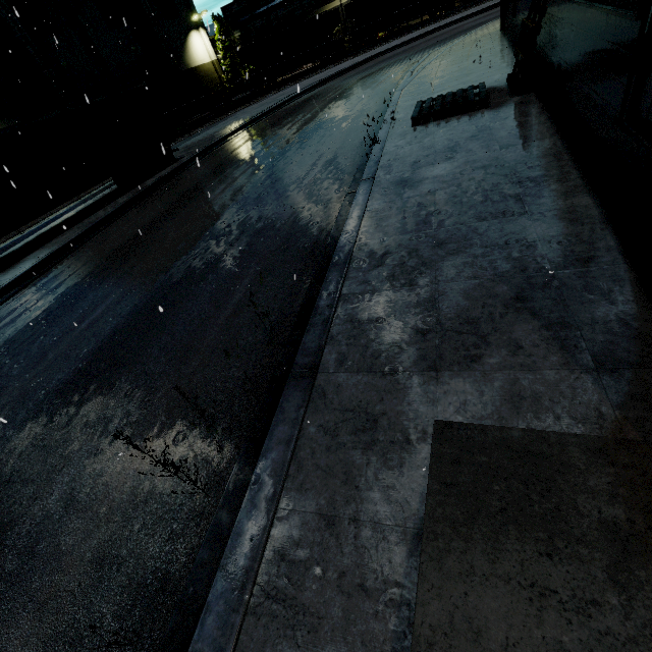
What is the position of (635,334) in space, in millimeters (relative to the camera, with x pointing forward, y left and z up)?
(2805, -2660, -74)

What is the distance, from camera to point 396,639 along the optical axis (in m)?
1.90

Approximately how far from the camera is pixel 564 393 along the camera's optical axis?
262cm

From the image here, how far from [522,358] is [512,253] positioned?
1.71 metres

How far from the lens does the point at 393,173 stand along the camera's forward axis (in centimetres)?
719

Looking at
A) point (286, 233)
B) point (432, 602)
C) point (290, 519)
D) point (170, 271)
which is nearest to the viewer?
point (432, 602)

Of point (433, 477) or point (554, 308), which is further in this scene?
point (554, 308)

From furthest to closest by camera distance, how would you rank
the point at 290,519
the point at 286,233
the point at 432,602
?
the point at 286,233, the point at 290,519, the point at 432,602

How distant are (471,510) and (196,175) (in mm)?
17075

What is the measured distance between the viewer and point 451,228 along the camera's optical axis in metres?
4.88

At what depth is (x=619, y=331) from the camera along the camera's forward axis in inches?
113

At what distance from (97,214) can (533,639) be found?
59.5 feet

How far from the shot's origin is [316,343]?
3918 millimetres

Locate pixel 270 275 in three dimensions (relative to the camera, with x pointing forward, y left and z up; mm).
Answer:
(6102, 1039, 944)

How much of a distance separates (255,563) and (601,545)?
7.24ft

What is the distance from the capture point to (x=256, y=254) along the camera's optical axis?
22.9 ft

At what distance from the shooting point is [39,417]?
507 centimetres

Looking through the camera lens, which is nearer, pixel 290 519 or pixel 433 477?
pixel 433 477

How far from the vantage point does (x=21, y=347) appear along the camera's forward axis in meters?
7.16

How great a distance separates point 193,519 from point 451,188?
6.16 meters

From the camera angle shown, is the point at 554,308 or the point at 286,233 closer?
the point at 554,308

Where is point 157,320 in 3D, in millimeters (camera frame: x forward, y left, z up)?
(6180, 3196, 106)

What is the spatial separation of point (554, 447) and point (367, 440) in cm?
139
